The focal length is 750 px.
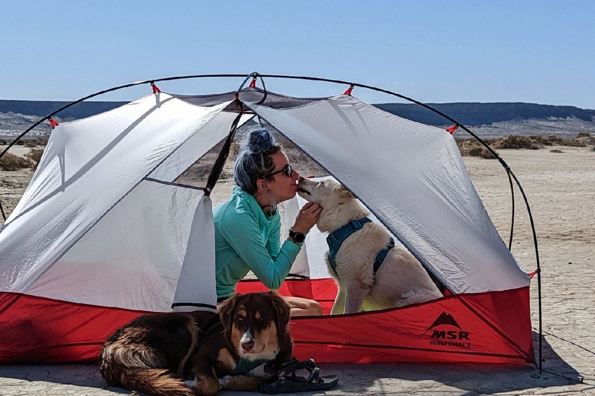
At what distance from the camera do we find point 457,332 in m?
4.93

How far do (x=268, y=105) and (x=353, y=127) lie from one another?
25.6 inches

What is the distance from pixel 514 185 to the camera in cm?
1996

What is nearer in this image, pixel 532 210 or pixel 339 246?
pixel 339 246

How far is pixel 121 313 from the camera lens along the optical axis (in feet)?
16.7

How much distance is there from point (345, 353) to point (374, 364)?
21cm

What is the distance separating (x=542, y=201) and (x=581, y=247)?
612 centimetres

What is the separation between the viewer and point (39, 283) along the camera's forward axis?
5.48 metres

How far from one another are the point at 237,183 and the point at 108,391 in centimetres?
153

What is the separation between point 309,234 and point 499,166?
21.8 metres

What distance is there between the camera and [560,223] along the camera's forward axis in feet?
39.3

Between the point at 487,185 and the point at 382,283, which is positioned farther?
the point at 487,185

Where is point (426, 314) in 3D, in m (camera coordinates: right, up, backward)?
(0.85, -0.77, -4.97)

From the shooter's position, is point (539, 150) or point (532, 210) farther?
point (539, 150)

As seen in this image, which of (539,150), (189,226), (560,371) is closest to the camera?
(560,371)

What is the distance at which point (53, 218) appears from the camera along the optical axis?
16.0 ft

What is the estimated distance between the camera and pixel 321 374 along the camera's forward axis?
4696 mm

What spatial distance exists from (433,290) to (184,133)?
2021 millimetres

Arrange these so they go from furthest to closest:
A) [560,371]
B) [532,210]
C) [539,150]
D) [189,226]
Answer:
[539,150], [532,210], [189,226], [560,371]

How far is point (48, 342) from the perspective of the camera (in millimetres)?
4971

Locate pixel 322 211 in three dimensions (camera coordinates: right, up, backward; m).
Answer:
(0.18, -0.10, -5.52)

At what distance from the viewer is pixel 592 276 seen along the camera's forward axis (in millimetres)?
7766

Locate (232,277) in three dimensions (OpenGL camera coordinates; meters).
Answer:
(-0.43, -0.53, -5.03)
